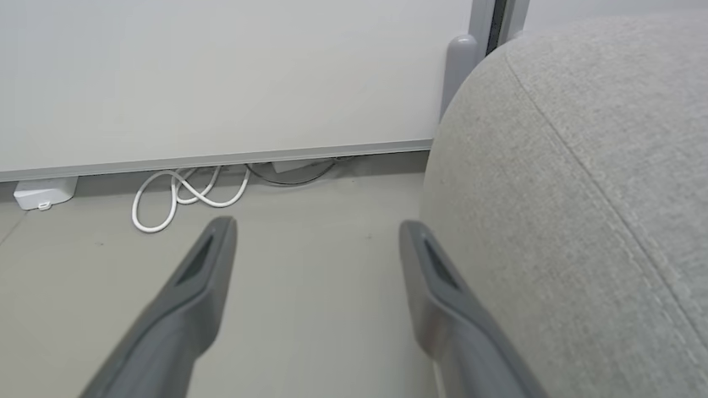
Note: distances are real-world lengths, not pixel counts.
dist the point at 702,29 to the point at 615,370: 23 cm
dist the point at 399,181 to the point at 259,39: 33 cm
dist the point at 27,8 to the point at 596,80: 64 cm
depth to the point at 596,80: 23 cm
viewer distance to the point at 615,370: 14 cm
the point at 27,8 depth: 50 cm
